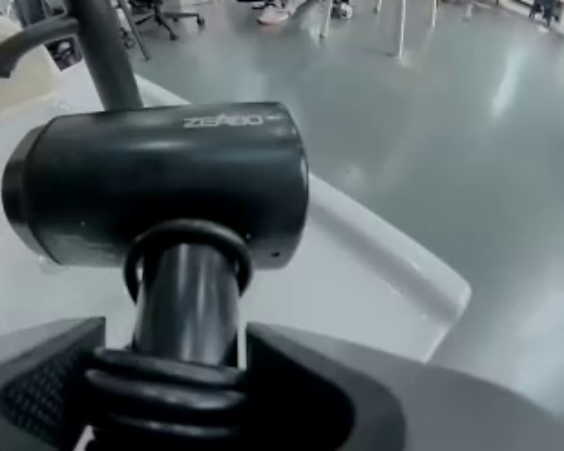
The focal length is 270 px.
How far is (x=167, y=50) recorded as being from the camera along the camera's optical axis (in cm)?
156.5

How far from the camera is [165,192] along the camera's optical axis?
93 millimetres

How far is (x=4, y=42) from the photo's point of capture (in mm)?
105

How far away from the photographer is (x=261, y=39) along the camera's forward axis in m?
1.632

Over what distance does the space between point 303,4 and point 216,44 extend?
1.273 m

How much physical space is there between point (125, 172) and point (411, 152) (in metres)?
1.076

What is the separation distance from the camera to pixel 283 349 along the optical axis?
0.088 m

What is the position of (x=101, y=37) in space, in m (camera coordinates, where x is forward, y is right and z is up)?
(0.154, -0.132, 0.150)

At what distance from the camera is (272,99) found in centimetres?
116.2

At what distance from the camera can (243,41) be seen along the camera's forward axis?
162.0 cm

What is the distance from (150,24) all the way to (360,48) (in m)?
1.918

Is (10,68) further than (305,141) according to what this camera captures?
No

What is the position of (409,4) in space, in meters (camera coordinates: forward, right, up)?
(2.412, 1.489, 2.131)

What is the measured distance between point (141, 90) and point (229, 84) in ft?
3.559

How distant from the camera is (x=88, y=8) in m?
0.132

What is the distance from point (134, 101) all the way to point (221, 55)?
1.567 metres

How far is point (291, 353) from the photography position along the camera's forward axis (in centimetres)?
8.8

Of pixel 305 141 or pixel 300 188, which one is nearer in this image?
pixel 300 188

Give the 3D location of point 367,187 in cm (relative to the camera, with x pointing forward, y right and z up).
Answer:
(88.8, 26.8, 11.3)

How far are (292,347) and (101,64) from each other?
241 mm
